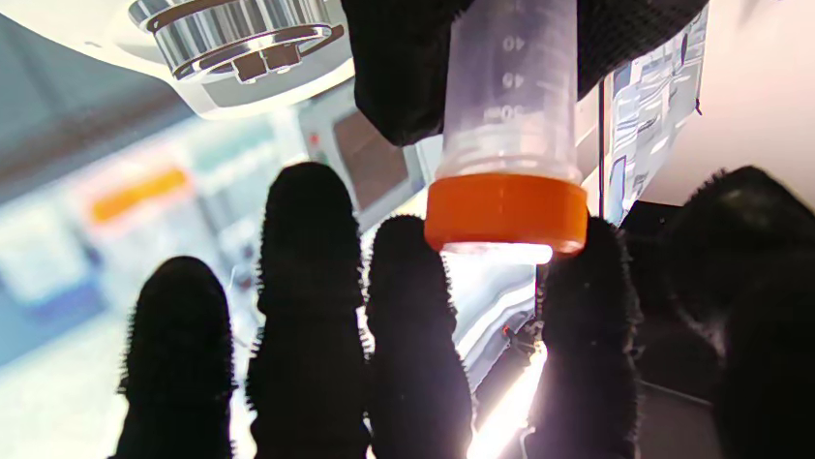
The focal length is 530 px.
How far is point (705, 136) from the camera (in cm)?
327.0
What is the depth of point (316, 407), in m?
0.082
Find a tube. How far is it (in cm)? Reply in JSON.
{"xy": [513, 75], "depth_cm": 10.5}
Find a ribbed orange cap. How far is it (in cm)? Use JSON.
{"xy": [506, 213], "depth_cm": 10.2}
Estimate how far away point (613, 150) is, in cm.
176.6
